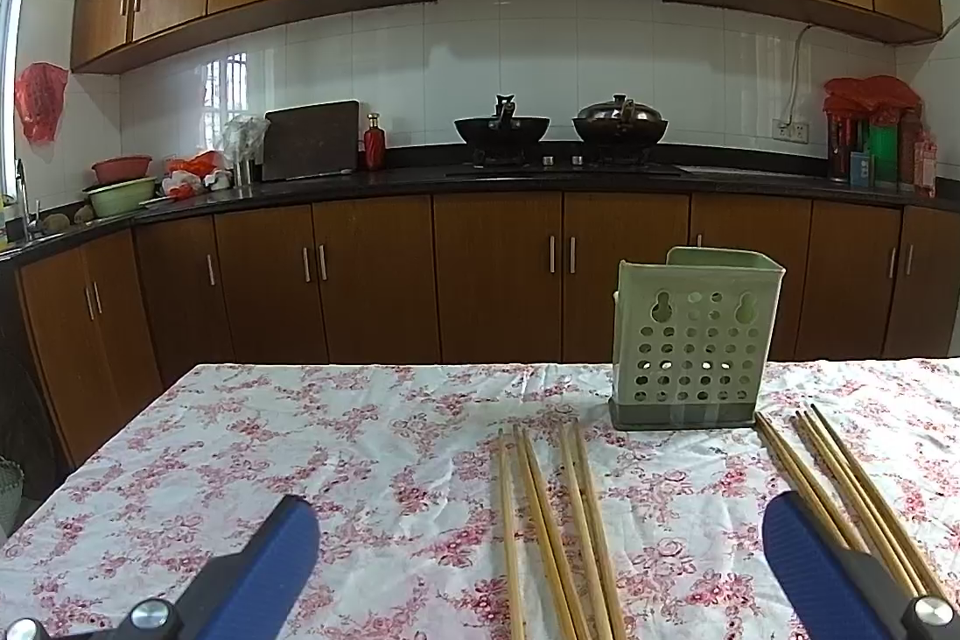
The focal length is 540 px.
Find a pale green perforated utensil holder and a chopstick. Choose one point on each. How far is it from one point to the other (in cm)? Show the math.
Pale green perforated utensil holder: at (694, 320), depth ≈ 41.6 cm
Chopstick: at (504, 469), depth ≈ 39.4 cm
Gap across the image ≈ 18.7 cm
Depth gap = 41.6 - 39.4 = 2.2 cm
Straight-line distance = √(gap across the image² + depth gap²) = √(18.7² + 2.2²) = 18.8 cm
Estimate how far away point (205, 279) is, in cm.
157.8
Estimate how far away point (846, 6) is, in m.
1.458
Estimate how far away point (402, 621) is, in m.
0.258
